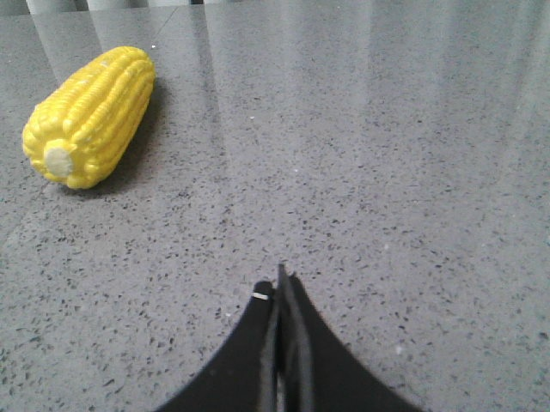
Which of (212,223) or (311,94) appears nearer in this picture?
(212,223)

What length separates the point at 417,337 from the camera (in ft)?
0.51

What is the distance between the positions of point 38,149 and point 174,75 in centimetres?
19.4

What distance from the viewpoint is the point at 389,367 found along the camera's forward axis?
0.483 feet

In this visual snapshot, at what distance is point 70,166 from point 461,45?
372mm

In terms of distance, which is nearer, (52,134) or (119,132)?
(52,134)

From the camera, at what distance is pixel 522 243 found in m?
0.19

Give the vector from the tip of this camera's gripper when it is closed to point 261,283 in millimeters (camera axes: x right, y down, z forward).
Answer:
(-6, -9, -6)

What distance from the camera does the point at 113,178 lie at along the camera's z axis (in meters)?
0.26

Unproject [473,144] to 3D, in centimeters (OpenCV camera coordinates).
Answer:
(12.5, -3.2, 26.4)

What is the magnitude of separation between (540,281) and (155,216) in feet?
0.59

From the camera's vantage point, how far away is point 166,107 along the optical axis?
13.22 inches

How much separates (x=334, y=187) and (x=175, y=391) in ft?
0.44

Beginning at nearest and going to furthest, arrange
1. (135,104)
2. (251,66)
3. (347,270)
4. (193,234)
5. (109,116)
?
(347,270), (193,234), (109,116), (135,104), (251,66)

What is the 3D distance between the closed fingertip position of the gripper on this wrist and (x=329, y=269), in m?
0.07

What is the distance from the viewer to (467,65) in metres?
0.37

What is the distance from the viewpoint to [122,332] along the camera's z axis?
165 millimetres

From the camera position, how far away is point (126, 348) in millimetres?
160

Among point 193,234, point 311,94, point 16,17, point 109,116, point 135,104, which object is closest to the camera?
point 193,234

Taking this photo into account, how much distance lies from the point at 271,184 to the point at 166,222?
6.3 centimetres

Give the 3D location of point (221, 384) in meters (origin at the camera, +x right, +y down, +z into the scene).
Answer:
(-0.008, 0.030, 0.068)

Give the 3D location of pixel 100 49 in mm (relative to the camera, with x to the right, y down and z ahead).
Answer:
(-191, -164, 476)

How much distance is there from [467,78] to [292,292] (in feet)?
1.02

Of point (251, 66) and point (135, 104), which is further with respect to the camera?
point (251, 66)

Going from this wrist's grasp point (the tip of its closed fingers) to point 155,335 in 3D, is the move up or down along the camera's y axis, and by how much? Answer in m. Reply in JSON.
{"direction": "down", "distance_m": 0.022}

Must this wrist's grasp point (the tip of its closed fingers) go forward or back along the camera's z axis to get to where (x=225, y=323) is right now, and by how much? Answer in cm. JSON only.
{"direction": "forward", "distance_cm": 4.9}

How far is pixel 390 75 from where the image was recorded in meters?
0.36
